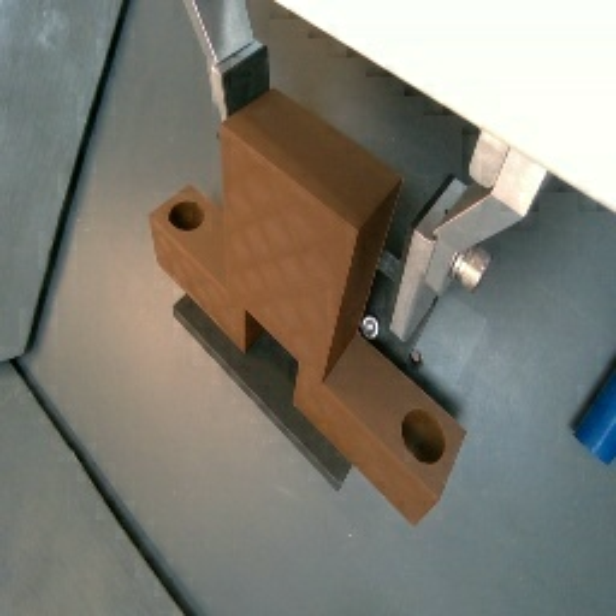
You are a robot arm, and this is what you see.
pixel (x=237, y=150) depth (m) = 0.13
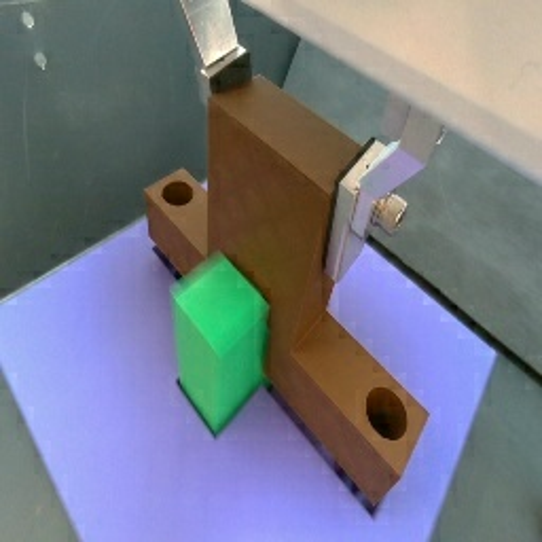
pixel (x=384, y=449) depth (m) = 0.14
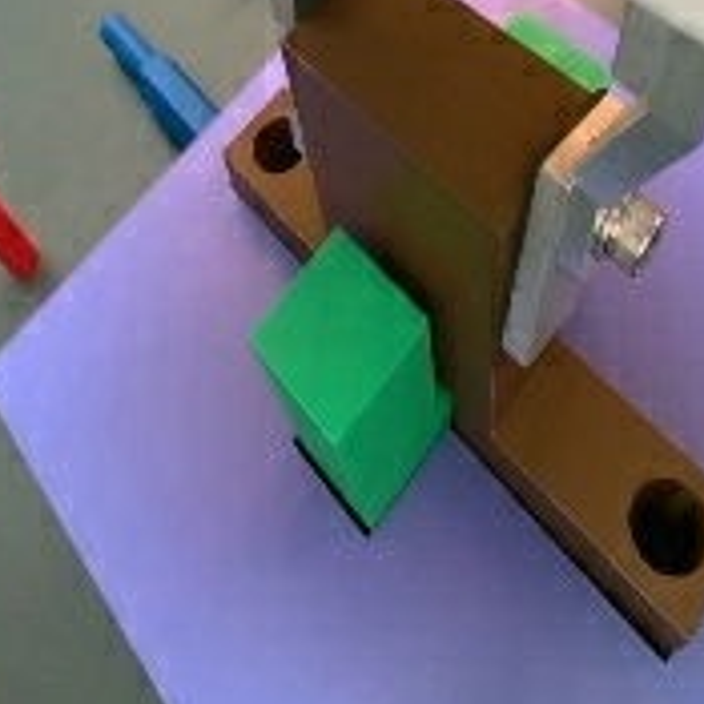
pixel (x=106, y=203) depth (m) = 0.32
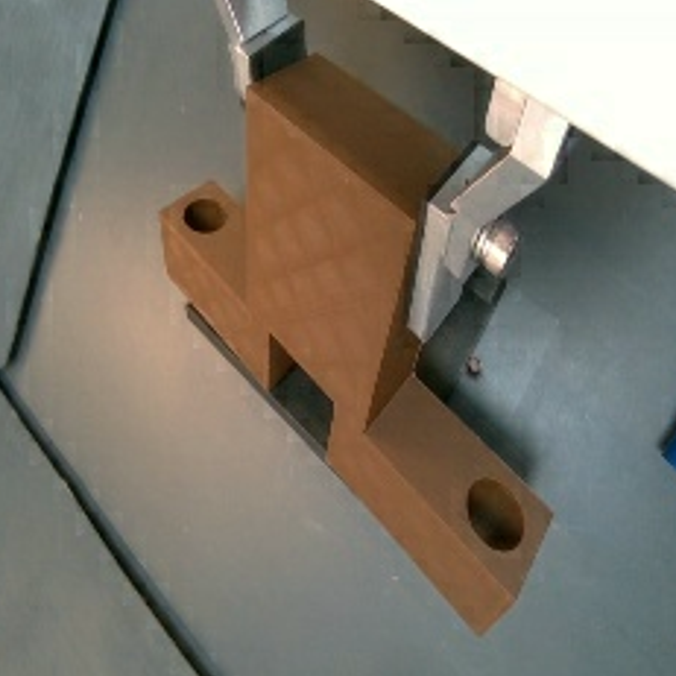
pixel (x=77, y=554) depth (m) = 0.29
